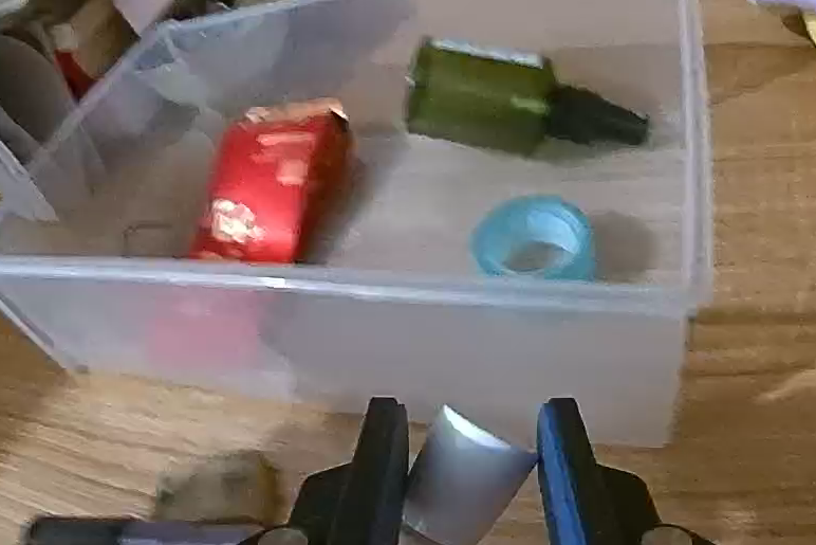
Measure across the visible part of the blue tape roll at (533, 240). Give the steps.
True size ≈ 4.1 cm
Opposite edges: (471, 235), (593, 239)
Size in pixels = √((593 − 471)² + (239 − 235)²) = 122 px
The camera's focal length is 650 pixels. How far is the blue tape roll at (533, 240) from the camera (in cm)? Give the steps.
Depth = focal length × true size ÷ size in pixels = 650 × 4.1 ÷ 122 = 21.8 cm
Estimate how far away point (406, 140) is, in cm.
29.7
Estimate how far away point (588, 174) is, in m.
0.252
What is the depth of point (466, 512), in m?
0.115
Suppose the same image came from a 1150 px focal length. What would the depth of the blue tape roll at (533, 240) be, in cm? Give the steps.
Depth = focal length × true size ÷ size in pixels = 1150 × 4.1 ÷ 122 = 38.6 cm
